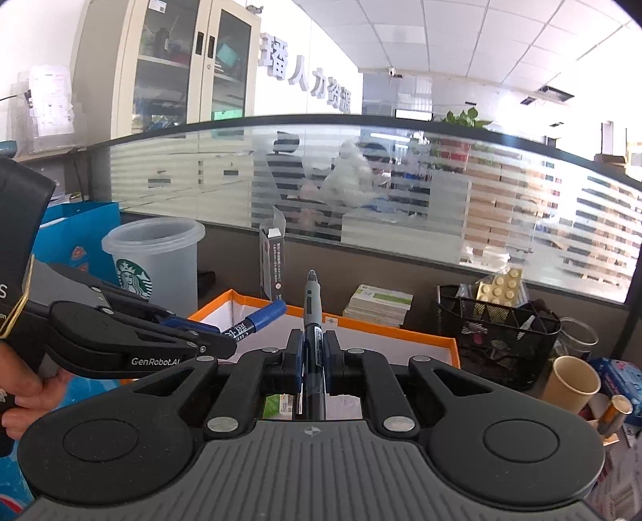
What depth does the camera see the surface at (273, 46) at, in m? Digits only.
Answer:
1.972
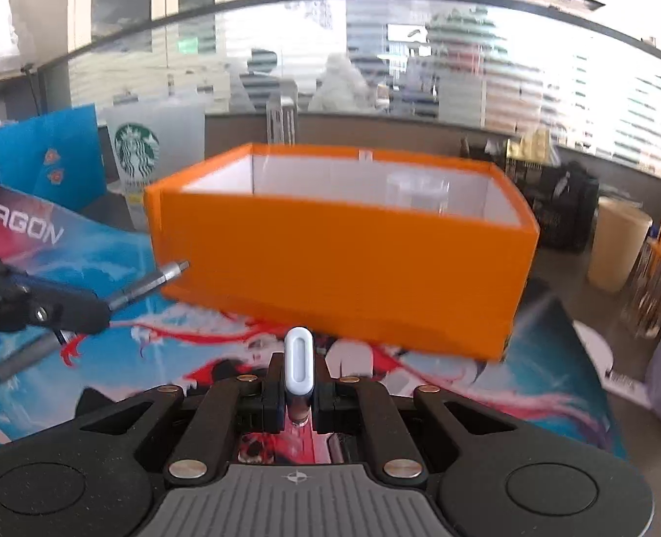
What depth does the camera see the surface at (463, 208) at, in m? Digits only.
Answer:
0.391
